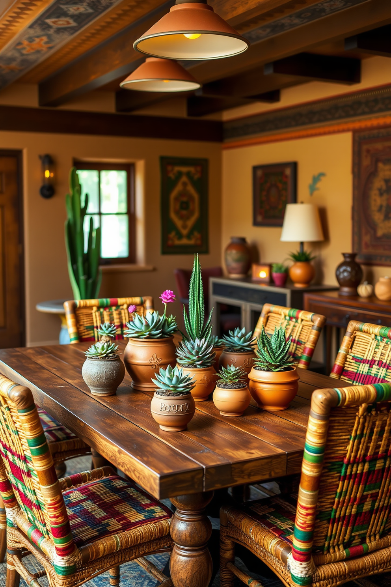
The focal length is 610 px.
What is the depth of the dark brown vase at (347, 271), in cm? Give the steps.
Edges: (348, 252), (348, 296)
Real size ≈ 32.8 cm
Apparent size = 296 - 252 = 44 px
Depth = focal length · real size / apparent size = 610 · 32.8 / 44 = 454.7 cm
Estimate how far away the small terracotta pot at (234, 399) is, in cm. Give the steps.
Edges: (212, 398), (251, 398)
Real size ≈ 11.6 cm
Apparent size = 251 - 212 = 39 px
Depth = focal length · real size / apparent size = 610 · 11.6 / 39 = 181.4 cm
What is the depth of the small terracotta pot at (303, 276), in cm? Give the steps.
Edges: (289, 273), (315, 273)
Real size ≈ 21.6 cm
Apparent size = 315 - 289 = 26 px
Depth = focal length · real size / apparent size = 610 · 21.6 / 26 = 506.8 cm
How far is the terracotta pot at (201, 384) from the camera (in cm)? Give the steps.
Edges: (198, 368), (198, 401)
Real size ≈ 11.1 cm
Apparent size = 401 - 368 = 33 px
Depth = focal length · real size / apparent size = 610 · 11.1 / 33 = 205.2 cm
